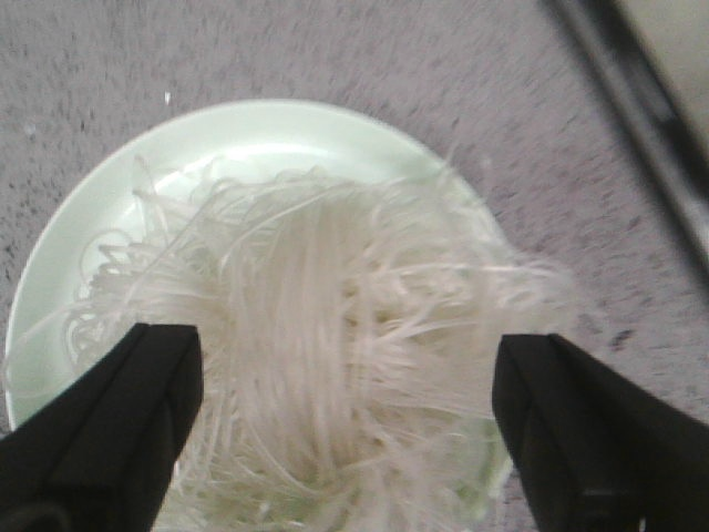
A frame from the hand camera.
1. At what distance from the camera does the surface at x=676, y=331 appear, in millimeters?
approximately 230 millimeters
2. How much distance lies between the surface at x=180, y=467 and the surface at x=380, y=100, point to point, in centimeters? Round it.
approximately 17 centimeters
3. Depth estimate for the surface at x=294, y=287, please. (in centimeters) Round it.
approximately 17 centimeters
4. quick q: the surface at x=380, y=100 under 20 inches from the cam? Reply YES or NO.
YES
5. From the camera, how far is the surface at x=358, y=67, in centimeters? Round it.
approximately 25 centimeters
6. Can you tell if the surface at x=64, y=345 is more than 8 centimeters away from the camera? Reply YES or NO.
YES
